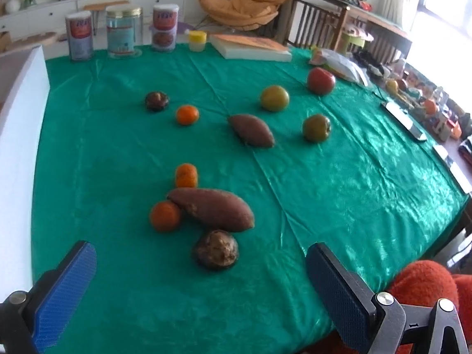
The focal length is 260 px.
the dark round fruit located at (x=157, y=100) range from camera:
400 mm
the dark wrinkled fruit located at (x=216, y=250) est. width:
40 mm
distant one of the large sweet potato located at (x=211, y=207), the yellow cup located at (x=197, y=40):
the yellow cup
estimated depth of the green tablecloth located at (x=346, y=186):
335 mm
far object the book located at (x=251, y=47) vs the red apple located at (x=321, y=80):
the book
